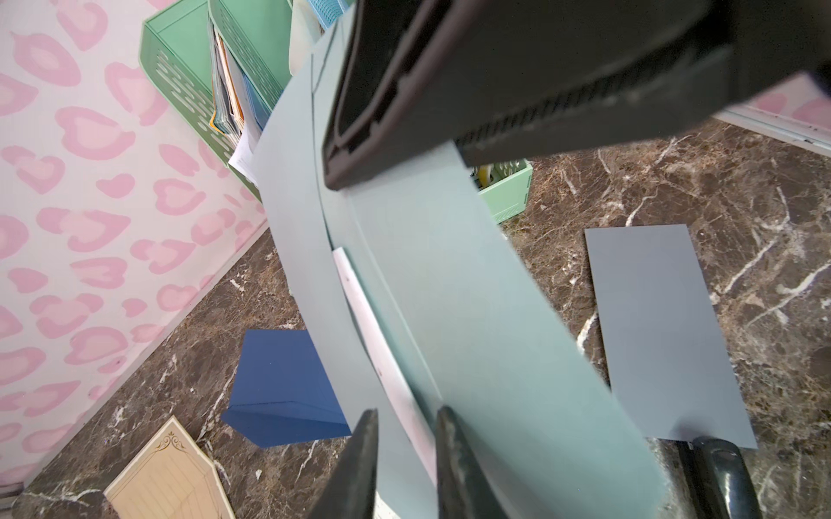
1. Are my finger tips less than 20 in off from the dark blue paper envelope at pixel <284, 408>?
Yes
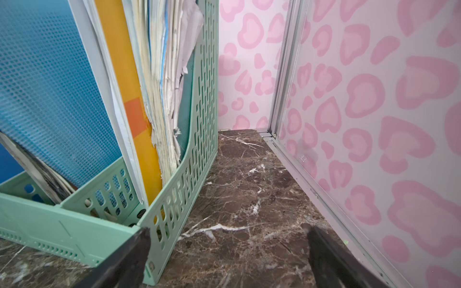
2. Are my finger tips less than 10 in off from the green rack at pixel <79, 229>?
Yes
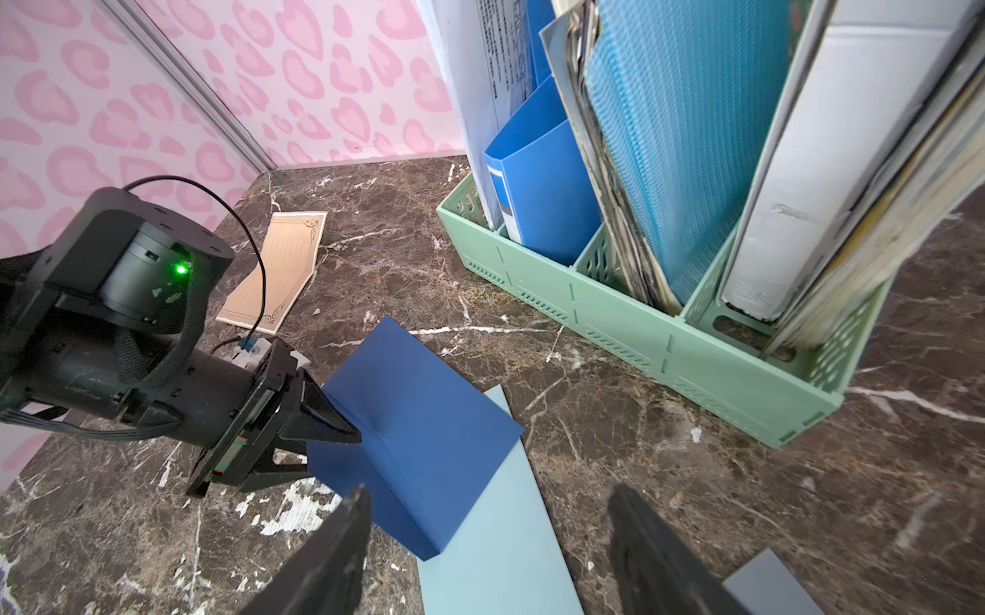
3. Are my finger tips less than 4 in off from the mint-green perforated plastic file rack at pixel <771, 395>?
No
